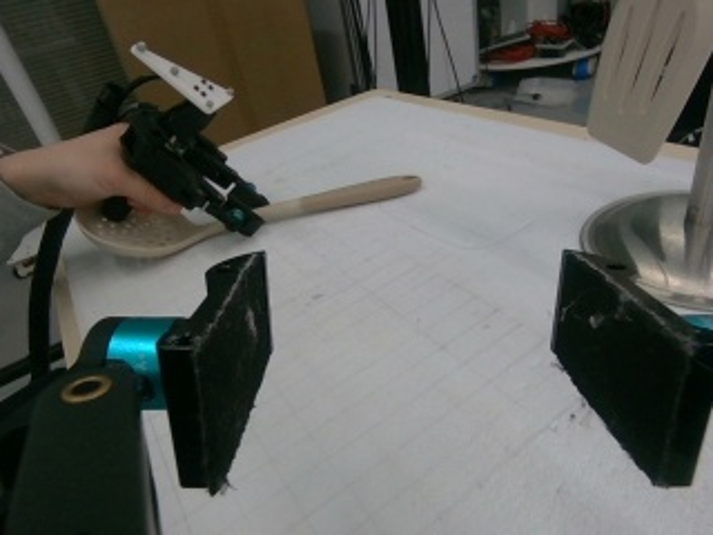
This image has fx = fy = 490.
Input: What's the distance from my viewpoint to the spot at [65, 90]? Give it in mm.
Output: approx. 2267 mm
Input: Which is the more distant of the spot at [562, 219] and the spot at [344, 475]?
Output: the spot at [562, 219]
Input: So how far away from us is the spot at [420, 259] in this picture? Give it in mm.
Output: approx. 380 mm
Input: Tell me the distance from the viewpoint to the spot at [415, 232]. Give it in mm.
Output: approx. 415 mm
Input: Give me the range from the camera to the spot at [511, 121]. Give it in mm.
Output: approx. 588 mm
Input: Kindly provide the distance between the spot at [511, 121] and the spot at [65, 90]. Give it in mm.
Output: approx. 2375 mm
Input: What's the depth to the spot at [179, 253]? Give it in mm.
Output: approx. 470 mm
